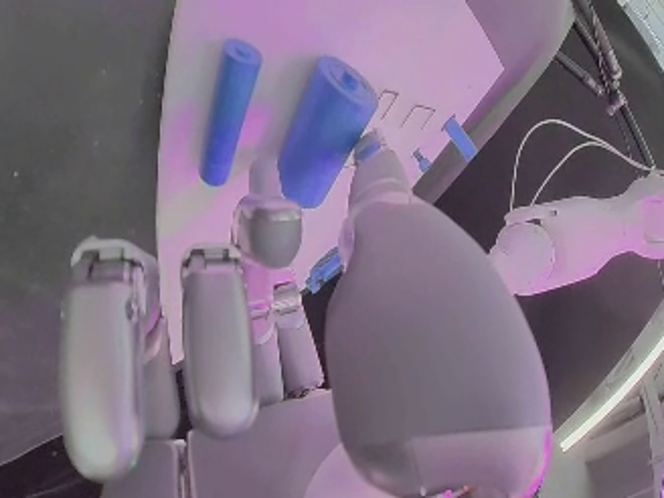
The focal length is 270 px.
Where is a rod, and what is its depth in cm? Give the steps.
Position in the image: (231, 110)
Edge pixels: (217, 184), (243, 43)
Size in the image = sqrt((243 - 217)^2 + (184 - 43)^2) = 143 px
True size ≈ 4.8 cm
Depth = focal length * true size / size in the image = 270 * 4.8 / 143 = 9.1 cm
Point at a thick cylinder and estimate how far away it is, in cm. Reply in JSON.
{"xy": [326, 128], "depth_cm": 11.9}
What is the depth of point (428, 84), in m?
0.202
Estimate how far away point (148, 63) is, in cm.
7.5
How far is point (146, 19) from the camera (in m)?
0.065
